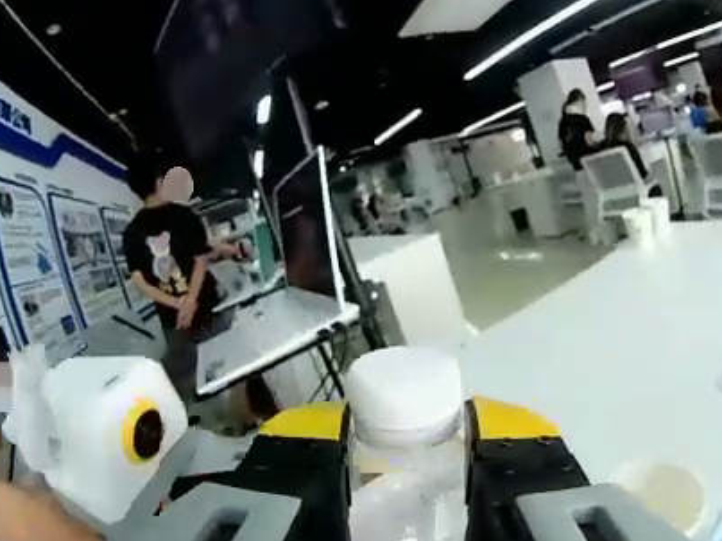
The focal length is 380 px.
distance the white cap seen at (405, 395) and pixel (201, 452)
I need it in m. Answer in a sentence.
The white cap seen at (405, 395) and pixel (201, 452) are 0.14 meters apart.

Can you measure pixel (656, 8) to pixel (432, 210) in m? Answer in a sentence.
The actual distance between pixel (656, 8) and pixel (432, 210) is close to 4.29 meters.

How far off is the white cap seen at (405, 395) from whoever took this picture in m? Answer in a sentence.
The distance from the camera to the white cap seen at (405, 395) is 0.10 meters.

